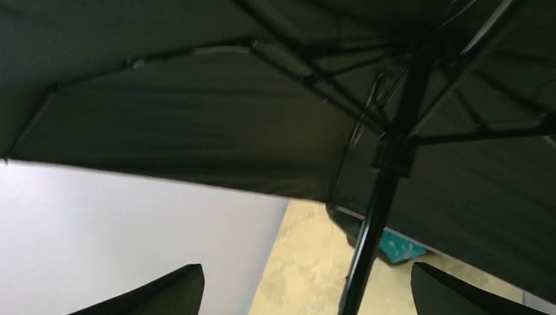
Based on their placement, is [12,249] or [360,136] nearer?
[360,136]

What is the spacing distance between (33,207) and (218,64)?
614 millimetres

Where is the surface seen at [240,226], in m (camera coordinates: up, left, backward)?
(-0.194, 0.104, -1.016)

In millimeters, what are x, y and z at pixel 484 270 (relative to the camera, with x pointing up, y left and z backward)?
(-150, -275, -445)

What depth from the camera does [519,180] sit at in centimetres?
32.1

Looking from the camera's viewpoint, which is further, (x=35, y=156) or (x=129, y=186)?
(x=129, y=186)

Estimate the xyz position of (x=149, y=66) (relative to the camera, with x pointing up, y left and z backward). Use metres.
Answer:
(0.077, 0.109, -0.320)

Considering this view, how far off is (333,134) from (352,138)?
0.027 meters

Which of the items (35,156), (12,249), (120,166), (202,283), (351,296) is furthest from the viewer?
(12,249)

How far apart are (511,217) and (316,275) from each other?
540 mm

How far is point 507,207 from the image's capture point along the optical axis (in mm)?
359

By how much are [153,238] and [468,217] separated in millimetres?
694

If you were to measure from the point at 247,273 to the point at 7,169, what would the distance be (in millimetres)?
583

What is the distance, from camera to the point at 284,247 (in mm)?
1002

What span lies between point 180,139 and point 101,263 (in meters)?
0.479

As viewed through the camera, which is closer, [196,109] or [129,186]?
[196,109]

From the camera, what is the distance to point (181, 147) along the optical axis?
18.17 inches

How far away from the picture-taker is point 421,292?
125 millimetres

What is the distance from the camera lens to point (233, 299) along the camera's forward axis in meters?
0.933

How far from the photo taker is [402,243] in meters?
0.582

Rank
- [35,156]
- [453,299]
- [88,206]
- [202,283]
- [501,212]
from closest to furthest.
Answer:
1. [453,299]
2. [202,283]
3. [501,212]
4. [35,156]
5. [88,206]

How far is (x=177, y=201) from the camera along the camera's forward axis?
0.920 meters

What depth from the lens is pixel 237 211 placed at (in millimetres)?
1022
